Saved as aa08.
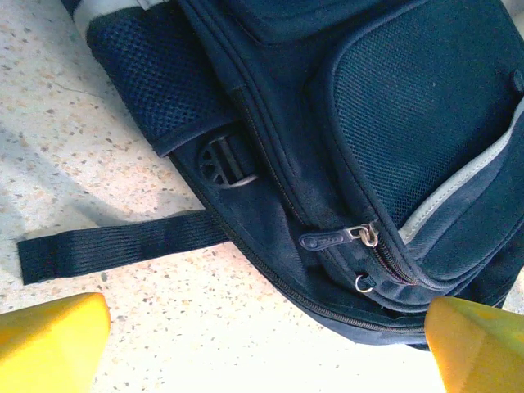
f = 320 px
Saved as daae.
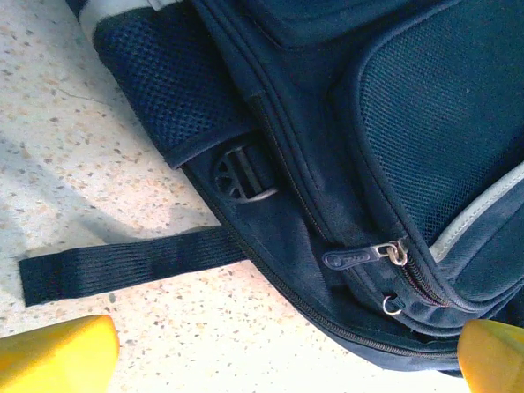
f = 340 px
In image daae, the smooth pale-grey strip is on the right.
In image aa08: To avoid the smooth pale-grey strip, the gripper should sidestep left.
